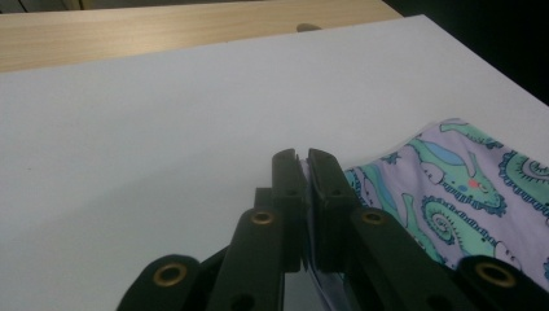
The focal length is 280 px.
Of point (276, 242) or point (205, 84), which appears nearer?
point (276, 242)

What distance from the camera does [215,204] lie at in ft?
0.557

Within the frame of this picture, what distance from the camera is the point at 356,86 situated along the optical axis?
29.0cm

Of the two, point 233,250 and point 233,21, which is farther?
point 233,21

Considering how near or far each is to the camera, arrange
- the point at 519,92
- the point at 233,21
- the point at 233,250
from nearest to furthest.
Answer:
the point at 233,250 → the point at 233,21 → the point at 519,92

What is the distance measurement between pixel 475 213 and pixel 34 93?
0.315 metres

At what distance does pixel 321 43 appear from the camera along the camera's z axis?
1.061 ft

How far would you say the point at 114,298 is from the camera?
12.9 centimetres

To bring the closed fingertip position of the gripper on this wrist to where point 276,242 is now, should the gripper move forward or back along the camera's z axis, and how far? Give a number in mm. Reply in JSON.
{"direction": "back", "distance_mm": 51}

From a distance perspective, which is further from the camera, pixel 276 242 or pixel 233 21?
pixel 233 21

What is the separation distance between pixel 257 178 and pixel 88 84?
13.4cm

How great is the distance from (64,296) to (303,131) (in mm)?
177

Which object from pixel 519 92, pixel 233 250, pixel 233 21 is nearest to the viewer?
pixel 233 250

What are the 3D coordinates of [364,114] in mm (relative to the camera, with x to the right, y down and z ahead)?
(84, -39, 265)

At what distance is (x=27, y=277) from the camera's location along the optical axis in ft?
0.408

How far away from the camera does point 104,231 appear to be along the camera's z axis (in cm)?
14.4

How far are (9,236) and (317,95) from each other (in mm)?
231

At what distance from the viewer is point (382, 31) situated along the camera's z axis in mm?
393

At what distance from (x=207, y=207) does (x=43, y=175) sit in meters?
0.089

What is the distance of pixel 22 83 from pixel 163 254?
14.7 cm

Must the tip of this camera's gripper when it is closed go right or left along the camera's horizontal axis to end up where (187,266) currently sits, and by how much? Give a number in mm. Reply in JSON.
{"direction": "left", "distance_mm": 28}

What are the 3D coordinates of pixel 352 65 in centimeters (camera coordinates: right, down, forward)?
(8.7, -10.1, 31.3)

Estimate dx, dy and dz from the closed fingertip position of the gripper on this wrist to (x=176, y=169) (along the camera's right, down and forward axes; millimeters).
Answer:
(-71, 1, 63)

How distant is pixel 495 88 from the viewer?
387 mm

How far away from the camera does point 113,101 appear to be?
0.192 meters

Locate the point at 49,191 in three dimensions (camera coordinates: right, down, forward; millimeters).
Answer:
(-119, 19, 147)

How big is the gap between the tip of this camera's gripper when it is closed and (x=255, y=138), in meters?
0.101
